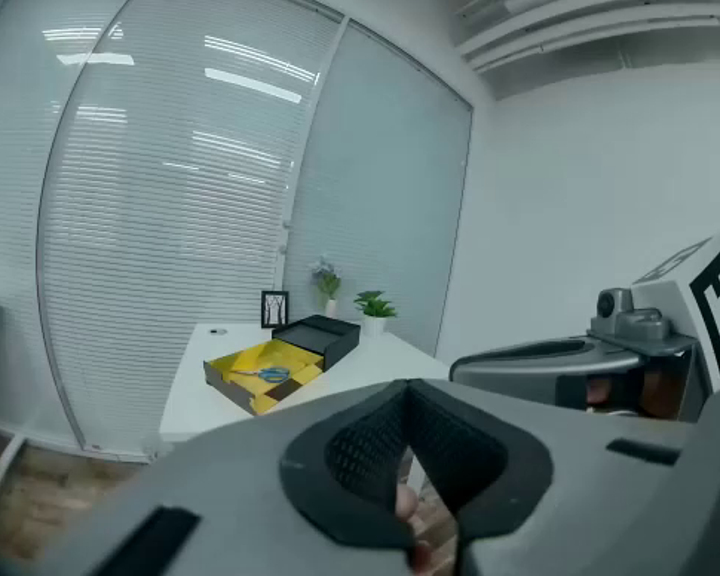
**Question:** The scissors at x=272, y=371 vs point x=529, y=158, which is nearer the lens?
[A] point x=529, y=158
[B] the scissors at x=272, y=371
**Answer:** B

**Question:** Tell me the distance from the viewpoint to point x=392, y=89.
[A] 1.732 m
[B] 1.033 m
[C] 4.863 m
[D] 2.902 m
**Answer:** B

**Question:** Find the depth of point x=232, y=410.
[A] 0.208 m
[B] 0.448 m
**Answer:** B

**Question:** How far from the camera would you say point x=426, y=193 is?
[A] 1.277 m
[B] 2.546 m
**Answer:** A

